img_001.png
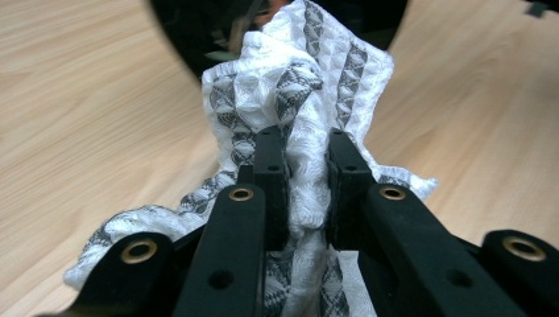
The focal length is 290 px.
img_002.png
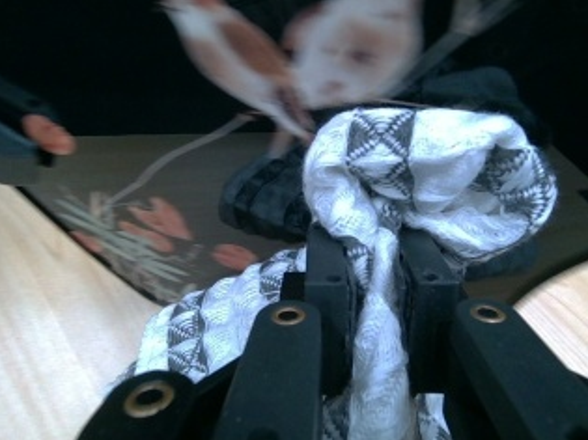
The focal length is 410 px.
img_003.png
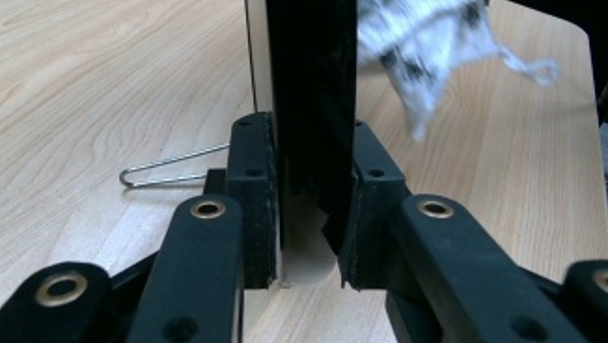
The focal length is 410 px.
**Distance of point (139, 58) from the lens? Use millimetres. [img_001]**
277 mm

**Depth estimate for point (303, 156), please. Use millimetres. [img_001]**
93 mm

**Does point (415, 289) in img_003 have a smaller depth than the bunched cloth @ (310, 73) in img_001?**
yes

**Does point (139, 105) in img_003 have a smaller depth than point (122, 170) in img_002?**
no

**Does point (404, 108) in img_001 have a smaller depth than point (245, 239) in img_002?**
no

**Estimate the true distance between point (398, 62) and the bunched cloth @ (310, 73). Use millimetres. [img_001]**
237 mm

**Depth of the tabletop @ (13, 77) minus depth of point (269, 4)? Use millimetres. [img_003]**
173 mm

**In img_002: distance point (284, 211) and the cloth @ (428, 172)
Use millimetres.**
40 mm

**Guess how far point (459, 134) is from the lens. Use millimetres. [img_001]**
247 mm

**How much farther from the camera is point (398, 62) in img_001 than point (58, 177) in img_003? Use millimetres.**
103 mm

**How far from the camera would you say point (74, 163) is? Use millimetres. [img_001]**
204 mm

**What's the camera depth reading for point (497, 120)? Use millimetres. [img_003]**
311 mm

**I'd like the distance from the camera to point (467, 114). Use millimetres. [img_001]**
262 mm

